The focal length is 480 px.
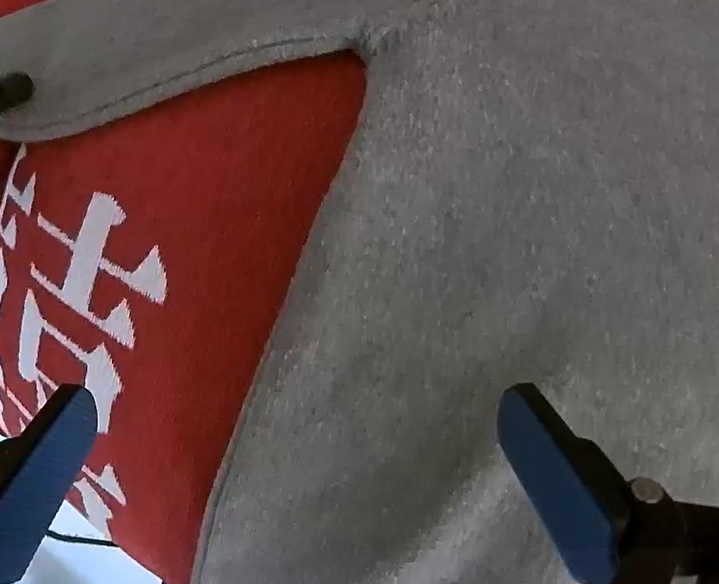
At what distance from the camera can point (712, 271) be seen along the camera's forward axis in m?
0.116

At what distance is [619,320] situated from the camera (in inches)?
4.87

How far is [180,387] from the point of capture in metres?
0.157

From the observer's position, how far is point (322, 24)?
0.141m

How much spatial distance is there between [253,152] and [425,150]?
0.184 feet

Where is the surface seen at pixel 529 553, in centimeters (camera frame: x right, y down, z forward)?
(5.4, 8.0, 12.5)

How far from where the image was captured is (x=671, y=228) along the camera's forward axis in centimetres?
12.0

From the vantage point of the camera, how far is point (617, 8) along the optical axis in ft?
0.406

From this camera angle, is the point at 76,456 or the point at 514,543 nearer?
the point at 76,456

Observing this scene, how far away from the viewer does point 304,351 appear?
5.71 inches

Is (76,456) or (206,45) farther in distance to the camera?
(206,45)

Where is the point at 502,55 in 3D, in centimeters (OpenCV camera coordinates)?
(4.6, -7.2, 13.1)

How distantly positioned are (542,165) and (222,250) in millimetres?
104

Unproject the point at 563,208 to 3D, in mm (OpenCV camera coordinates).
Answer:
(59, -23, 128)

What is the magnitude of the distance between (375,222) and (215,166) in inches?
2.29

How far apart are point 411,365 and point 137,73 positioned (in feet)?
0.477

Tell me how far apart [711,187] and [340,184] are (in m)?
0.120

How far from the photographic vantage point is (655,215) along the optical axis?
0.122m

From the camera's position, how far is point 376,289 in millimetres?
140

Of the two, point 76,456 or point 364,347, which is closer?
point 76,456

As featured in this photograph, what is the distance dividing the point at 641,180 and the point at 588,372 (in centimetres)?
5.8
